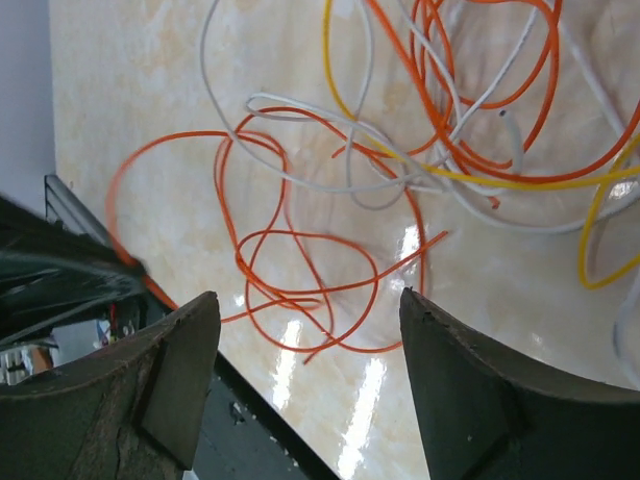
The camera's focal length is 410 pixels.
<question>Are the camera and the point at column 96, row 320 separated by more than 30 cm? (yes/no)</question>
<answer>Yes.</answer>
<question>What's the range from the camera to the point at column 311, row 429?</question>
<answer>24.8 cm.</answer>
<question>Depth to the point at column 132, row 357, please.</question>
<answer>8.4 cm.</answer>
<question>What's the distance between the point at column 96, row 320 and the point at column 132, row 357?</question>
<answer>49.5 cm.</answer>
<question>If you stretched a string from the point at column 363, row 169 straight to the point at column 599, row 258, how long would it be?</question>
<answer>10.3 cm.</answer>
